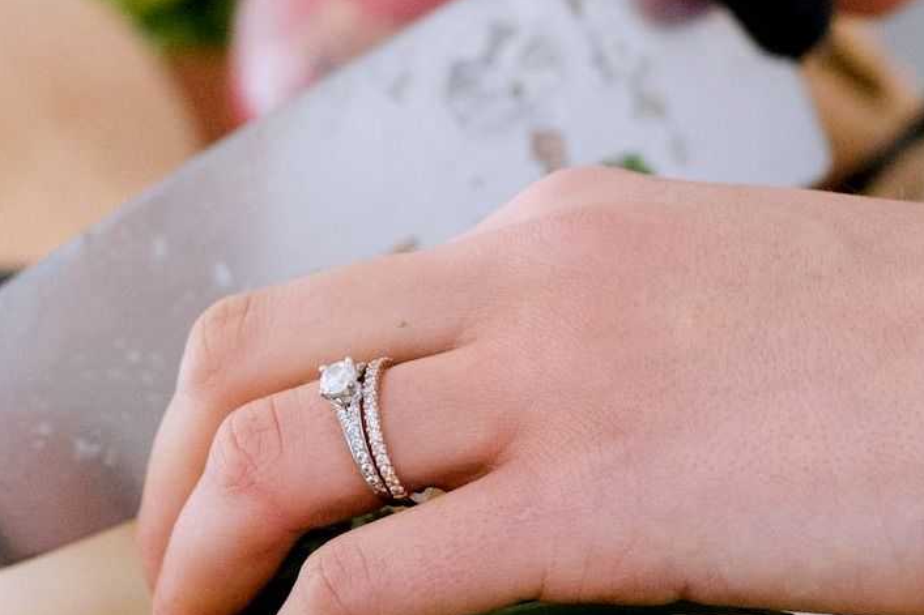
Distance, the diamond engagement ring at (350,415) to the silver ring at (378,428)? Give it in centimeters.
Estimated: 0.4 centimeters.

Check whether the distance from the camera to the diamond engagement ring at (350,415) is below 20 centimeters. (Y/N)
N

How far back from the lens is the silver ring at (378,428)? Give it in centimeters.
Roughly 31.3 centimeters.

